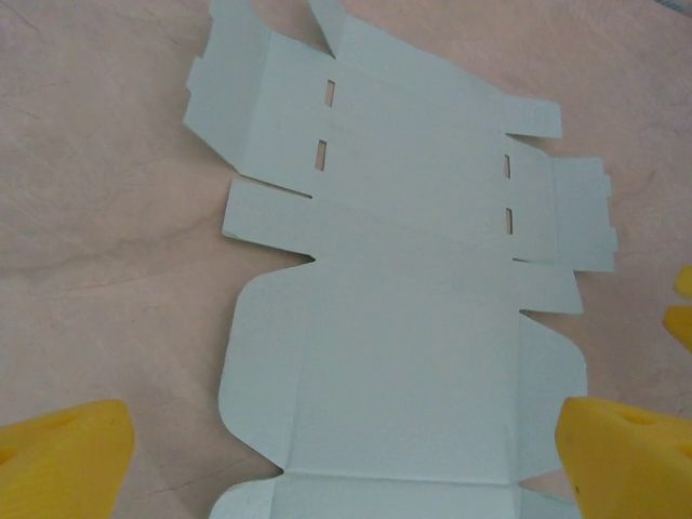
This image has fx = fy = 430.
Depth comparison of the sheet at [400, 324] and the point at [202, 297]: the farther is the sheet at [400, 324].
Comparing how far the point at [244, 374] and the point at [96, 492] are from the camera, the farther is the point at [244, 374].
The depth of the point at [678, 174] is 427 millimeters.
The camera sees the point at [395, 211] at a depth of 261 millimeters.
Seen from the camera, the point at [546, 306] lies at a depth of 295 millimeters.
The distance from the camera to the point at [625, 119] is 411 millimeters.
